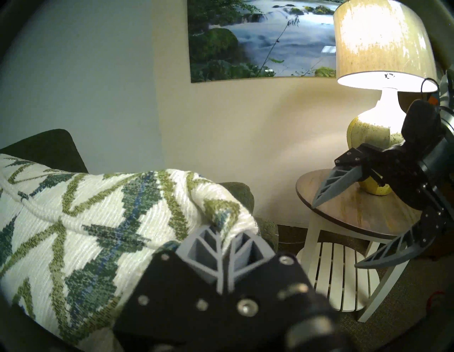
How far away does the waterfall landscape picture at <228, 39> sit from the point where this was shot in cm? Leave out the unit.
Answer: 105.4
